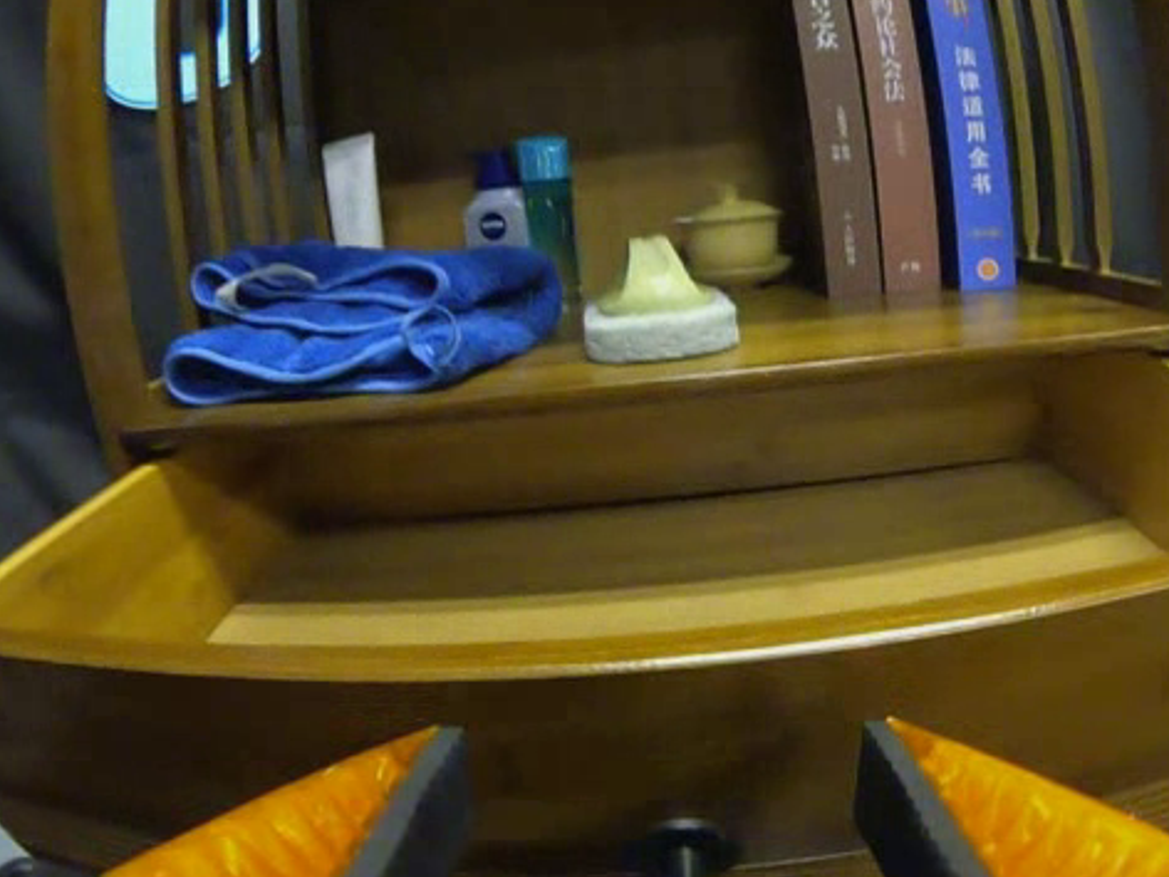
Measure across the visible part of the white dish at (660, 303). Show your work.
Physical size: about 6.4 cm
Opposite edges: (587, 306), (723, 292)
Apparent size = sqrt((723 - 587)^2 + (306 - 292)^2) = 137 px
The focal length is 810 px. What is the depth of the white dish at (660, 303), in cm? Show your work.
Distance = focal length * physical size / apparent size = 810 * 6.4 / 137 = 37.8 cm
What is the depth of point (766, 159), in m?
0.64
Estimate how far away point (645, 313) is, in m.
0.37
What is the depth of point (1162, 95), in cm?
30.6
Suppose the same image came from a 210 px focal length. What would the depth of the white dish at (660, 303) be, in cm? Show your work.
Distance = focal length * physical size / apparent size = 210 * 6.4 / 137 = 9.8 cm
